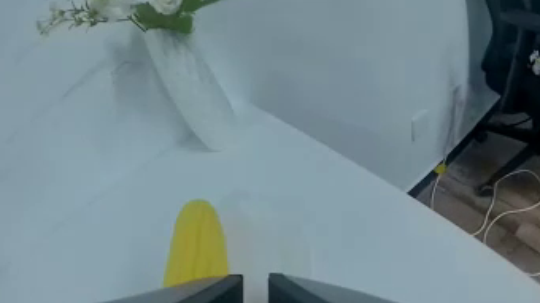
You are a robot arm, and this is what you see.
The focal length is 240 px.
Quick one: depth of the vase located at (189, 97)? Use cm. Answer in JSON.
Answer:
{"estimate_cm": 34.9}
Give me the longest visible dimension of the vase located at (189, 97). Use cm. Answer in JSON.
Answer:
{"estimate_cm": 20.1}
